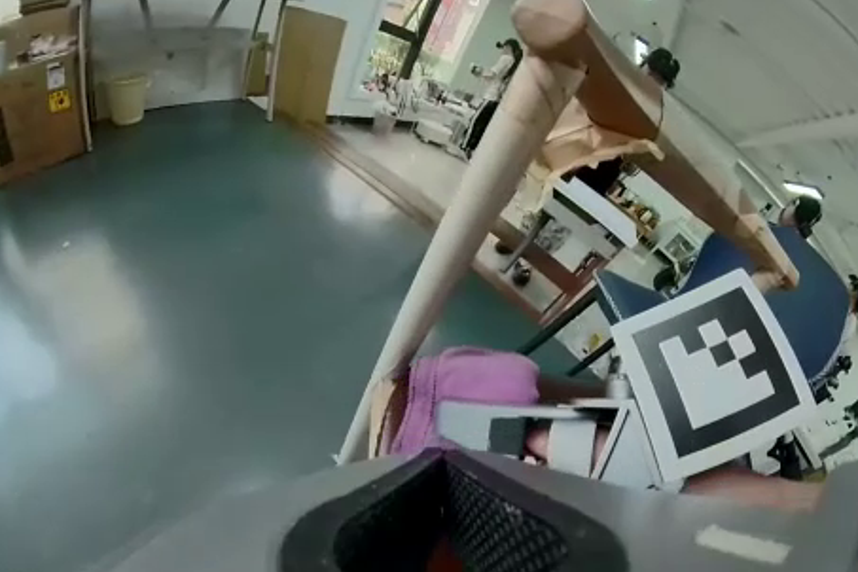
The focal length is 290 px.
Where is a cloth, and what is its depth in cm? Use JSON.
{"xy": [459, 374], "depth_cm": 19.7}
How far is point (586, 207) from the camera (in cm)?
80.7
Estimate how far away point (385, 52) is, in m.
2.40
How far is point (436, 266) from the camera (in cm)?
16.4
